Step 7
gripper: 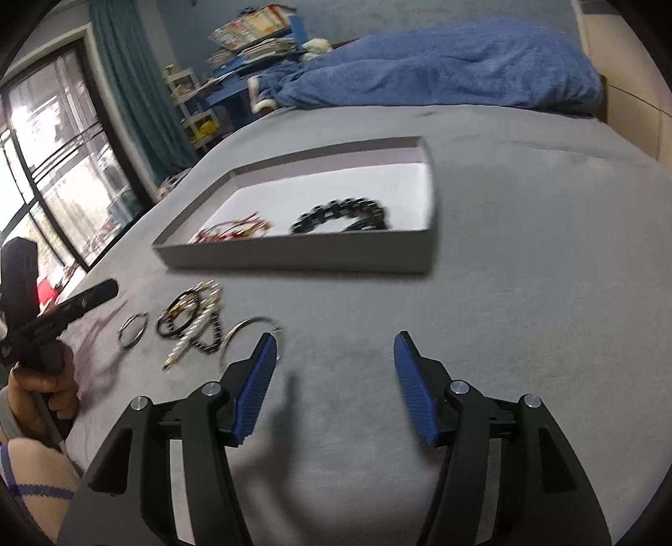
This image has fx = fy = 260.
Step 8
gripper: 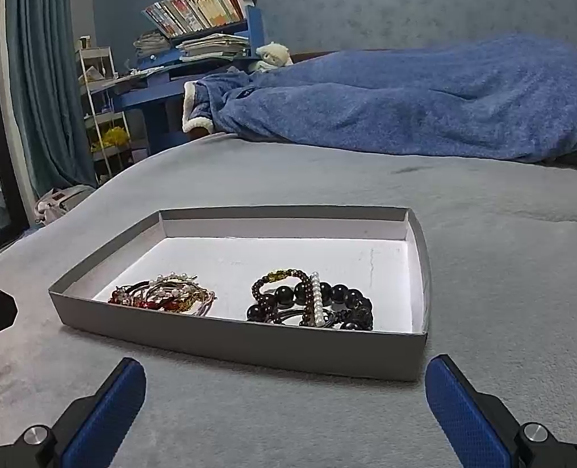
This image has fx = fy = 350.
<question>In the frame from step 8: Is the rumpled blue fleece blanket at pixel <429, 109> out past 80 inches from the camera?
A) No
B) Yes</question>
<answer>A) No</answer>
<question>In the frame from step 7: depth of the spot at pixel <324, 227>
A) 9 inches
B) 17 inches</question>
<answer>A) 9 inches</answer>
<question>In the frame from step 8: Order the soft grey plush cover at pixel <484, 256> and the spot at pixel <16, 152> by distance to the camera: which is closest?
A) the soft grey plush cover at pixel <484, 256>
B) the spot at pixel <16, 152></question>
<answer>A) the soft grey plush cover at pixel <484, 256></answer>
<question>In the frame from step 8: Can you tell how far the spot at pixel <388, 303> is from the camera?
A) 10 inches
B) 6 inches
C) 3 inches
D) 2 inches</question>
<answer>A) 10 inches</answer>
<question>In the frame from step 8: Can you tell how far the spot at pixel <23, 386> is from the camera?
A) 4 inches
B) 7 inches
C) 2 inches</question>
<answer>B) 7 inches</answer>
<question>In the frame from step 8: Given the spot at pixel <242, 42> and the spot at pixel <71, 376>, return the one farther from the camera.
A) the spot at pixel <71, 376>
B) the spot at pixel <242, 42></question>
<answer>B) the spot at pixel <242, 42></answer>
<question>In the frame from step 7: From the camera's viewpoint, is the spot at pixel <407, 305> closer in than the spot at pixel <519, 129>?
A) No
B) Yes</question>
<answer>B) Yes</answer>
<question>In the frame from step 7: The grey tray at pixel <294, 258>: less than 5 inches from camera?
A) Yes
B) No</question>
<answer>B) No</answer>
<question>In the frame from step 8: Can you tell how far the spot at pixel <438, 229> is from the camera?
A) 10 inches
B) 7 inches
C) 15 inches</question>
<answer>C) 15 inches</answer>
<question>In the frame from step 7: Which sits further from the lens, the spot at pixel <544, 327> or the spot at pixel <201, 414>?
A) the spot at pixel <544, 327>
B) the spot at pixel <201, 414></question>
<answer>A) the spot at pixel <544, 327></answer>
